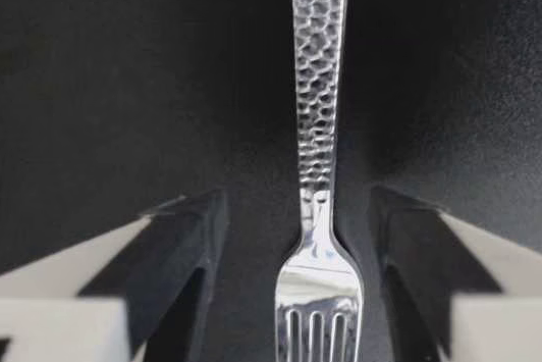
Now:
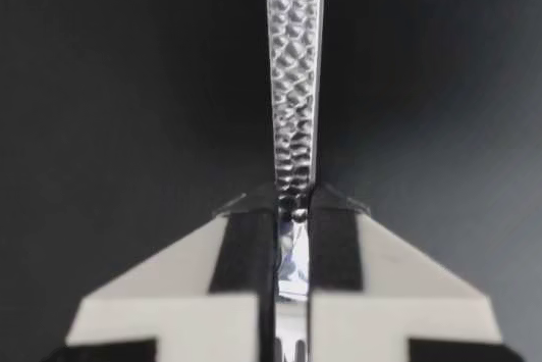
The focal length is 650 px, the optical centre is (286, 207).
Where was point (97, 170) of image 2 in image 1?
[74, 77]
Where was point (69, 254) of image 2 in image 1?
[65, 179]
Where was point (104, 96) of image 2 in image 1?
out of view
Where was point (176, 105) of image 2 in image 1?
out of view
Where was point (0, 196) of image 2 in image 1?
out of view
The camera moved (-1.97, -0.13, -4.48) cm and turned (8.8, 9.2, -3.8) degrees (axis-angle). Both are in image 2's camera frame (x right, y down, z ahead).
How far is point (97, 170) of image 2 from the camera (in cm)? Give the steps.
In image 1: (74, 77)
Lens distortion: small
With the camera's turn undone = (74, 77) rotated by (-8.8, -9.2, 3.8) degrees = (-37, 156)
Disparity in x = -37 − 97 = -134 px
Pixels from centre = -37 − 286 = -323 px
Depth = (focal length × move right − pixels from centre × move ahead) ÷ disparity = (650 × (-1.97) − (-323) × (-4.48)) ÷ (-134) = (-1280.5 − 1447.04) ÷ (-134) = -2727.54 ÷ (-134) = 20.4 cm
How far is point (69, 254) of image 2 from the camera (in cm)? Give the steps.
In image 1: (65, 179)
Lens distortion: small
With the camera's turn undone = (65, 179) rotated by (-8.8, -9.2, 3.8) degrees = (-61, 261)
Disparity in x = -61 − 69 = -130 px
Pixels from centre = -61 − 286 = -347 px
Depth = (focal length × move right − pixels from centre × move ahead) ÷ disparity = (650 × (-1.97) − (-347) × (-4.48)) ÷ (-130) = (-1280.5 − 1554.56) ÷ (-130) = -2835.06 ÷ (-130) = 21.8 cm
